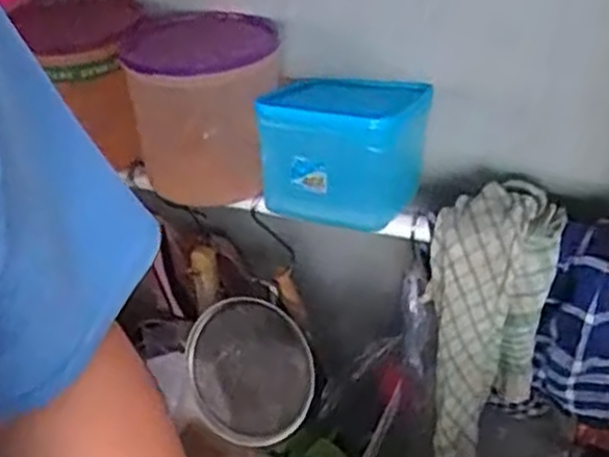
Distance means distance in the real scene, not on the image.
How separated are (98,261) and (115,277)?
1.8 cm

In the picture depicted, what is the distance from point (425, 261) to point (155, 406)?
14.06 inches

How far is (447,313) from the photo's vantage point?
0.66 metres

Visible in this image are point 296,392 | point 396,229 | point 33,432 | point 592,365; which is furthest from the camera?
point 296,392

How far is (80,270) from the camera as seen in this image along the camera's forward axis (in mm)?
361

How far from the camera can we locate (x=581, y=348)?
0.61 meters

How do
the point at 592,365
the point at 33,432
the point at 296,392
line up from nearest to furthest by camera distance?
the point at 33,432
the point at 592,365
the point at 296,392

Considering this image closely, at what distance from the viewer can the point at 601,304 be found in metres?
0.61

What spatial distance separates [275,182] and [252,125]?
0.197ft

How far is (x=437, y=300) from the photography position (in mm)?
673

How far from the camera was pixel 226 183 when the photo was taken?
712 mm

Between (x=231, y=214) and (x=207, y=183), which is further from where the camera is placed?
(x=231, y=214)

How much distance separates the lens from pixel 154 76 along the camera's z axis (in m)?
0.65

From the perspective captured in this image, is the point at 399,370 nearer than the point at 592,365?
No

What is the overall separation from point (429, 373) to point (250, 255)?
287mm

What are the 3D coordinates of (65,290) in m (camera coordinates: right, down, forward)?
(-0.110, 0.029, 0.353)

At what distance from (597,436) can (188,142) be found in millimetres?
444

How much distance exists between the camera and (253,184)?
0.70m

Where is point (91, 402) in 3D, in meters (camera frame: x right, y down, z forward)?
(-0.109, 0.089, 0.392)

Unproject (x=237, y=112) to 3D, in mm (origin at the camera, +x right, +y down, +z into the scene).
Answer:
(-57, -98, 657)

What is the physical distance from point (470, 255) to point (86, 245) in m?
0.36

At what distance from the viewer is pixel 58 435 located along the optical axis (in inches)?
14.93

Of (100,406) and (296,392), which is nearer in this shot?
(100,406)
